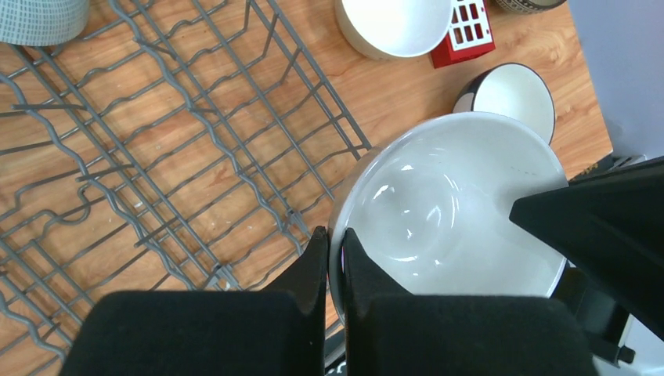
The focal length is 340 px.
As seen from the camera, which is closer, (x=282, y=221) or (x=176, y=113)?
(x=176, y=113)

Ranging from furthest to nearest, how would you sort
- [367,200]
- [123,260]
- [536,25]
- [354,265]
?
[536,25] > [123,260] > [367,200] > [354,265]

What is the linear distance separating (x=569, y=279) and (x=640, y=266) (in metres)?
0.23

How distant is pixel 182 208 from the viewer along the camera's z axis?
313 millimetres

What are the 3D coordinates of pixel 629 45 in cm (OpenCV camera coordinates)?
(40.1, -20.1, 46.0)

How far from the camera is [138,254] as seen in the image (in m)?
0.29

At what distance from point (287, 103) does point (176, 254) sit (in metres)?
0.18

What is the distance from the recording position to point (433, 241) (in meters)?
0.19

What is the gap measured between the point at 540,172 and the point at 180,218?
0.935 ft

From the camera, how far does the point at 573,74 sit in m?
0.46

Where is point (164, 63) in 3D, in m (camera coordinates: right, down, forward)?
(-0.156, -0.115, 0.301)

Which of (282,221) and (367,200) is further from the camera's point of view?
(282,221)

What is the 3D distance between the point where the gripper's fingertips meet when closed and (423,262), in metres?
0.07

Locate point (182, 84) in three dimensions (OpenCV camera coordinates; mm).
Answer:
(-143, -98, 310)

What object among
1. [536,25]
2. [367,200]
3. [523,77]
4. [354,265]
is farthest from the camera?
[536,25]

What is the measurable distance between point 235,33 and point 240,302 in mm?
342

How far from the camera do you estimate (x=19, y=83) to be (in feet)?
0.89

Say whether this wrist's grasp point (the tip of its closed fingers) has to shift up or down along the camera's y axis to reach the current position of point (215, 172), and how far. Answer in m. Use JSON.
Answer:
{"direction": "up", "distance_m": 0.036}

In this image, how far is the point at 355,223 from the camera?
17.0 centimetres

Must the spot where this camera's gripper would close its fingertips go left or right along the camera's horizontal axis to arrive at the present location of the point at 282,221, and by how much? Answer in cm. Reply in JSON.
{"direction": "left", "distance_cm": 5.5}

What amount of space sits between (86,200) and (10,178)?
0.06 metres

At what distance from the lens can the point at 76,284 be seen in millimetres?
288

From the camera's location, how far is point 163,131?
1.003ft

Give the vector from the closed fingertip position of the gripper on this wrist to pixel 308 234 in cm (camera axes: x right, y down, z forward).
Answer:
(-2.9, 2.6, 20.0)

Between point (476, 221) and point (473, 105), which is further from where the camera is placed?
point (473, 105)

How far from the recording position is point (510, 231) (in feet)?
0.58
